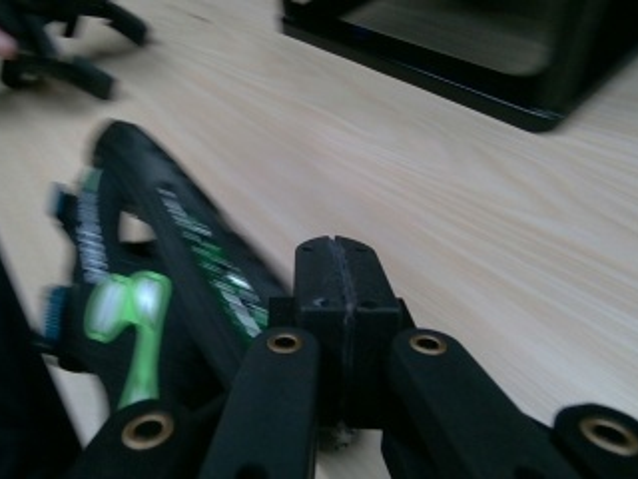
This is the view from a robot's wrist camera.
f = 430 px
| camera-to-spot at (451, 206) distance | 23.9 centimetres. |
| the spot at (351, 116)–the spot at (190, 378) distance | 22.9 centimetres. |
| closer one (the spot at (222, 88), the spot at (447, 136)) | The spot at (447, 136). |
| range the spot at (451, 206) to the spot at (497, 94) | 8.9 centimetres. |
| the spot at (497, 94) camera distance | 27.6 centimetres. |
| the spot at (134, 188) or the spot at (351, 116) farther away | The spot at (351, 116). |
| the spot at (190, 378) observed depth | 11.9 centimetres. |
